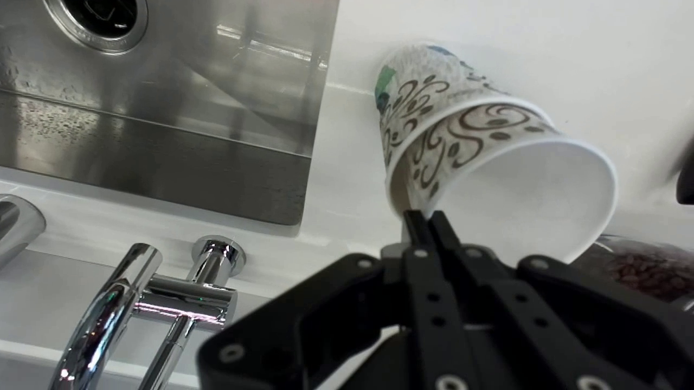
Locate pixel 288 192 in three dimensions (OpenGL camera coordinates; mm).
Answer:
(-72, 5, -463)

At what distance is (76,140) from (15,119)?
8.5 cm

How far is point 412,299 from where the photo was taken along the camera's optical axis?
97mm

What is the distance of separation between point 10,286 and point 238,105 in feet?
0.99

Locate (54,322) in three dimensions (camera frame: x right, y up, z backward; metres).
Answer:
(-0.275, -0.118, -0.371)

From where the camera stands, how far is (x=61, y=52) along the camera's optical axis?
48.9 centimetres

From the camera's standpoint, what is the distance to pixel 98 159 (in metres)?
0.44

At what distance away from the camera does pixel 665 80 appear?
0.915 feet

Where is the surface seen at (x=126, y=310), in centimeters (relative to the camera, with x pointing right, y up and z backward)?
(-10.9, -5.5, -19.4)

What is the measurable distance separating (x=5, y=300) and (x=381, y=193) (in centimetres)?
37.1

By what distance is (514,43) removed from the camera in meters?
0.27

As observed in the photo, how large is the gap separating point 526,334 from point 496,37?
242 mm

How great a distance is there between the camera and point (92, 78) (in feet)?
1.65

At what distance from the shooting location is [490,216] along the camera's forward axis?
0.650 ft

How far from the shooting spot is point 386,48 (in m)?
0.28

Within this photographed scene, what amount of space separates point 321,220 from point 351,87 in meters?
0.13

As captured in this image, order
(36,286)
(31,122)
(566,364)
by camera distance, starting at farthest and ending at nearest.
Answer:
(31,122)
(36,286)
(566,364)

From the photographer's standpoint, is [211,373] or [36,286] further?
[36,286]

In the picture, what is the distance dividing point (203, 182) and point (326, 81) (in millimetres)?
218

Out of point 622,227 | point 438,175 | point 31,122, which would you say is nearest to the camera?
point 438,175

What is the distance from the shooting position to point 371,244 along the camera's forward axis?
38.8 centimetres

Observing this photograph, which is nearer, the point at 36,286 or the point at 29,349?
the point at 29,349

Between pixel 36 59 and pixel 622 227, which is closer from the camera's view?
pixel 622 227
